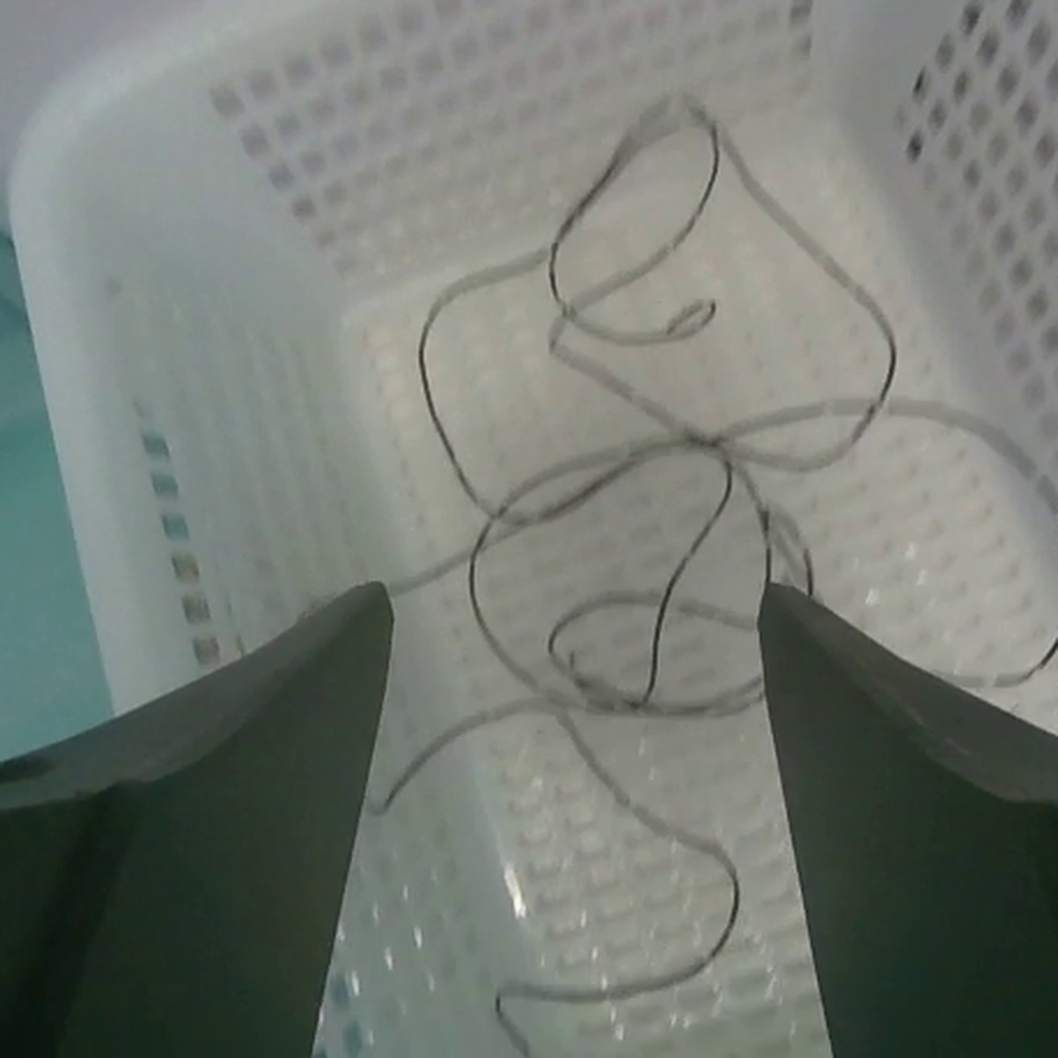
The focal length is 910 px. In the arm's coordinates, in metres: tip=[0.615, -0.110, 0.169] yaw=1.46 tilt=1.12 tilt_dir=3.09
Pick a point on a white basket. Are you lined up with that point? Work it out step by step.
White basket: at (1033, 142)
Where the gripper would land if lowered straight down: (631, 670)
Gap right in the picture: about 0.112 m
Gap up in the picture: about 0.131 m
Picture right, in the arm's axes = (cos(yaw), sin(yaw)) = (cos(1.46), sin(1.46)) = (0.111, 0.994)
Picture up, in the arm's axes = (-sin(yaw), cos(yaw)) = (-0.994, 0.111)
Move = gap right * picture right + gap up * picture up = 0.112 * (0.111, 0.994) + 0.131 * (-0.994, 0.111) = (-0.118, 0.126) m
Target = tip + move = (0.615, -0.110) + (-0.118, 0.126) = (0.497, 0.016) m
Distance to move = sqrt((-0.118)^2 + 0.126^2) = 0.173 m
Lined up (within 0.02 m)? 0.173 >= 0.02, so no
